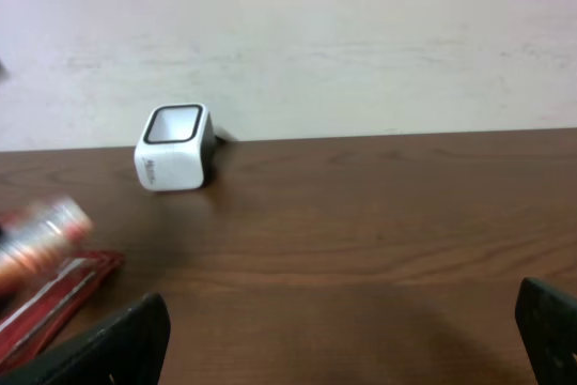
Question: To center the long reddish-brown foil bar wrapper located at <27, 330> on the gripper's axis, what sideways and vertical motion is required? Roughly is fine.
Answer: 24 centimeters to the left; 14 centimeters down

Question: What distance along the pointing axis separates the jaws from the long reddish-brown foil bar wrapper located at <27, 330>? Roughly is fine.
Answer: 12 centimeters

